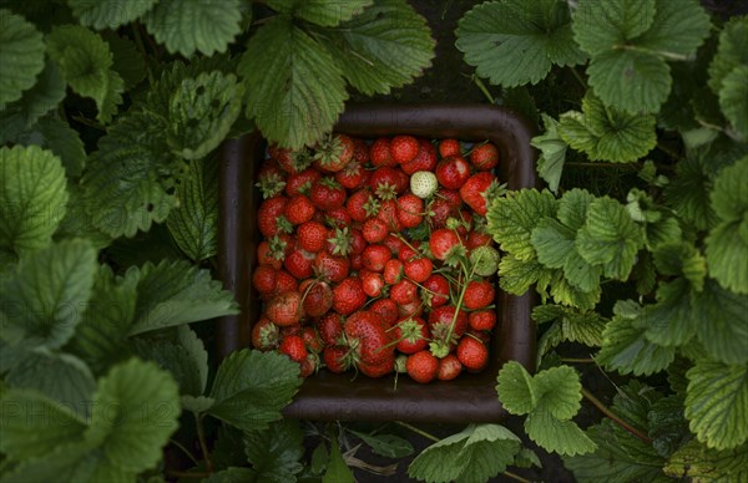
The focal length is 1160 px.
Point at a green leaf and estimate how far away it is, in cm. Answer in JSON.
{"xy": [291, 85], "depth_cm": 84.7}
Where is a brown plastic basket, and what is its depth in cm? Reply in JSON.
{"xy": [364, 389], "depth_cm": 89.5}
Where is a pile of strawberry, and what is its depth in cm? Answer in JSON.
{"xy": [377, 257], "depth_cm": 93.3}
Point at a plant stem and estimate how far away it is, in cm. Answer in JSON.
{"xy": [615, 417], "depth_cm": 94.5}
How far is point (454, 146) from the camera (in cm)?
92.6
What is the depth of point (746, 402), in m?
0.842
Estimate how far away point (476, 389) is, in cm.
89.1
